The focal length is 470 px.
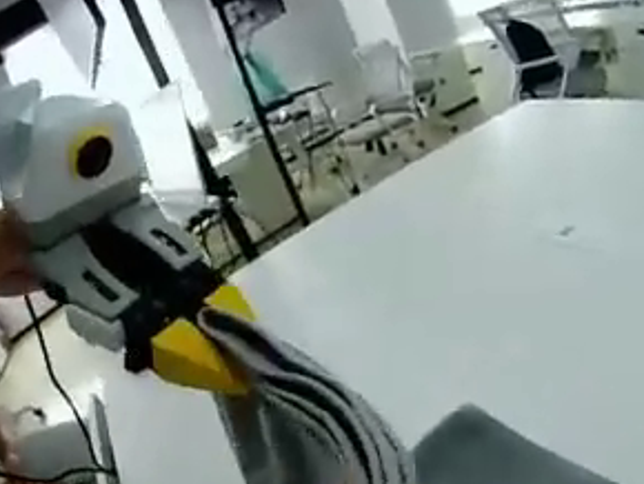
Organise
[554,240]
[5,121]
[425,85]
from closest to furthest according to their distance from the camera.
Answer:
[5,121]
[554,240]
[425,85]

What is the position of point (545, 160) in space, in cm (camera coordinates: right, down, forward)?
(38.5, -15.0, 75.2)

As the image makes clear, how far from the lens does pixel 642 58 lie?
2109 mm

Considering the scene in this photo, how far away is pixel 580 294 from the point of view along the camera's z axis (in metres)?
0.422

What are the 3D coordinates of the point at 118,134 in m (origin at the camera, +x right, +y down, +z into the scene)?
(-0.106, -0.057, 0.225)

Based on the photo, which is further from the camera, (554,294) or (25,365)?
(25,365)

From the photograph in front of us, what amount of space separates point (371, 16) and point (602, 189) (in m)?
4.375

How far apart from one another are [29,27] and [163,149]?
436.1 centimetres

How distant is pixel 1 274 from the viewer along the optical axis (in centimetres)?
24.6

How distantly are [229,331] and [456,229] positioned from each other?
504 millimetres

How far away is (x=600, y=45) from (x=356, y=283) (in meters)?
2.758

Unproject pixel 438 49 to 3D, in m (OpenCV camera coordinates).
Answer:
(1.028, -1.791, 4.002)

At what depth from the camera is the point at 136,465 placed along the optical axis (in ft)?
1.553

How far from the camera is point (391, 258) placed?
65.7 centimetres

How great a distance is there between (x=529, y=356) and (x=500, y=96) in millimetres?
3708

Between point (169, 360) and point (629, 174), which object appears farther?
point (629, 174)

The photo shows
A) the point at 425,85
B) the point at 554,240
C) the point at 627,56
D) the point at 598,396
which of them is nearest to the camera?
the point at 598,396

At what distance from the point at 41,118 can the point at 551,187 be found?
0.663 m

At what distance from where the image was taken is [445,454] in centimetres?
32.8

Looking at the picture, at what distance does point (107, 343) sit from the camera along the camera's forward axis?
208 millimetres

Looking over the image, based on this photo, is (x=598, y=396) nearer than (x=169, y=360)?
No

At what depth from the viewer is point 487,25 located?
2.325 m

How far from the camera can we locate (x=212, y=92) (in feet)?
15.419
